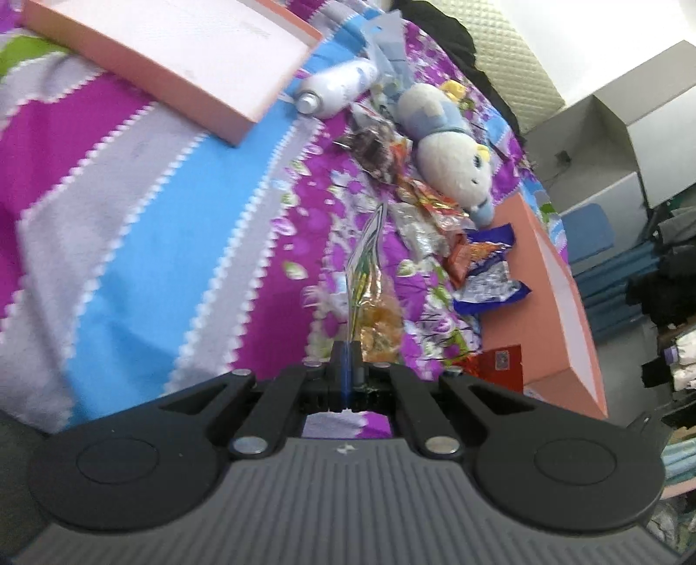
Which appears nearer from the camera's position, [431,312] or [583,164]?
[431,312]

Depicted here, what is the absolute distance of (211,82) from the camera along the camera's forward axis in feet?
0.86

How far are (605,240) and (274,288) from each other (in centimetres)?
204.8

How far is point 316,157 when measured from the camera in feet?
1.08

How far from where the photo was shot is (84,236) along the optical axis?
0.14m

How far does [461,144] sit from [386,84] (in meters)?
0.17

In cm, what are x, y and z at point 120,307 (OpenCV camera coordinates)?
(-12.3, 1.8, 14.4)

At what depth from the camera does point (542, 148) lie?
75.44 inches

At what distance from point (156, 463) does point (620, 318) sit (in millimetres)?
2736

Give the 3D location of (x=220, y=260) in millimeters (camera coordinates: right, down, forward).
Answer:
(-83, -8, 199)

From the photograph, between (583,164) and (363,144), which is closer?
(363,144)

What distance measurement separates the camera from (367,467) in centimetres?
5.4

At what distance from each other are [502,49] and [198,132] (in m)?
2.03

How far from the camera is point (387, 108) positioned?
51.2 cm

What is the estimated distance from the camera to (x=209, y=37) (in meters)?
0.29

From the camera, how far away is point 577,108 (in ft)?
5.24

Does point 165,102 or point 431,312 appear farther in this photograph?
point 431,312

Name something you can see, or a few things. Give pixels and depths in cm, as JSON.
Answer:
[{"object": "flowered quilt", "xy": [152, 244], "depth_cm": 17.0}]
